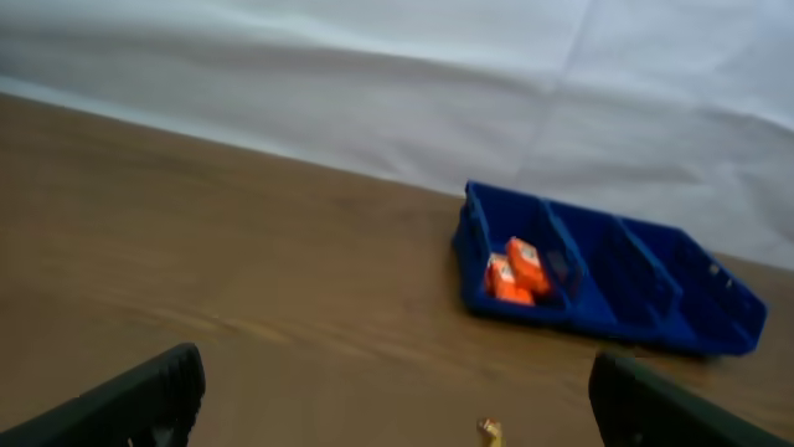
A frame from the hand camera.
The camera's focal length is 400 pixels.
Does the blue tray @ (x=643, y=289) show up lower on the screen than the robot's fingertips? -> No.
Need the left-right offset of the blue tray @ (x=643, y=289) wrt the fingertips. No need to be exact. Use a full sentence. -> The lateral move that lines the hand up with the blue tray is 25 cm to the right.
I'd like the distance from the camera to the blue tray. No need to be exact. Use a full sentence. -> The range from the camera to the blue tray is 42 cm.
